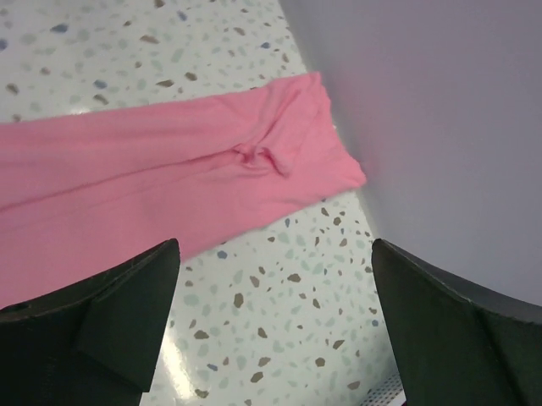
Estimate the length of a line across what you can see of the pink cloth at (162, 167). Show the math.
True size: about 22.9 cm
Opposite edges: (146, 106), (186, 258)
Apparent size = sqrt((186 - 146)^2 + (258 - 106)^2) = 157 px
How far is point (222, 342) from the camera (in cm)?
46.6
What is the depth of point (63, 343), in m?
0.070
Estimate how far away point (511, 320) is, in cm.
6.2
